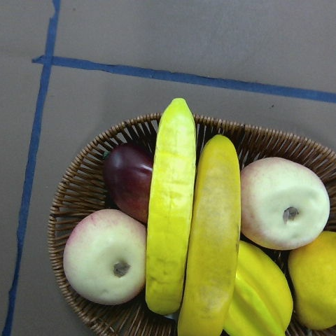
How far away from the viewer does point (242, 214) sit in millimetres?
270

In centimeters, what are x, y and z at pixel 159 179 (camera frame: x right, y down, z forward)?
(-0.7, 0.9, 24.9)

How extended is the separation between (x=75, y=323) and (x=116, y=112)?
0.758 ft

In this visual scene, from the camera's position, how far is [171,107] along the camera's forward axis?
0.272 meters

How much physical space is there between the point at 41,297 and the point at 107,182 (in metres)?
0.164

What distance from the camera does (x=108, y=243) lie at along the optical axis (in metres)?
0.265

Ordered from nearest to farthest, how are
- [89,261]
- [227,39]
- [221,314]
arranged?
[221,314] < [89,261] < [227,39]

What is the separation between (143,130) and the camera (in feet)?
1.011

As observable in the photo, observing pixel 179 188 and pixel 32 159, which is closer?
pixel 179 188

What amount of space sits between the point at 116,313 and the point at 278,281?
0.158m

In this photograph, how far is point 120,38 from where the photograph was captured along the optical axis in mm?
342

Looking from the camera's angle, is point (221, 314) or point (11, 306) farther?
point (11, 306)

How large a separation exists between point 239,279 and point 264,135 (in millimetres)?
127

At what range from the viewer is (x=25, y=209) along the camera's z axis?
0.351m

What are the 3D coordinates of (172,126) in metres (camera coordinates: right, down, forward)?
(0.004, -0.033, 0.260)

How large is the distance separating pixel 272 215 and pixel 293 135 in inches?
3.05

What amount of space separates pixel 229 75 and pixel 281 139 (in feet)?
0.303

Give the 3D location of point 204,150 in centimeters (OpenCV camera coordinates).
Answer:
(3.1, -1.5, 28.0)

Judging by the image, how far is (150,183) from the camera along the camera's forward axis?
0.908 ft

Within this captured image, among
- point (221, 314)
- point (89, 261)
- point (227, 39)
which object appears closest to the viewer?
point (221, 314)

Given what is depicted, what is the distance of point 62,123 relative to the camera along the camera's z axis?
0.347 meters

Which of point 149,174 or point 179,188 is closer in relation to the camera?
point 179,188

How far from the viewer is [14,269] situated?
0.353 m
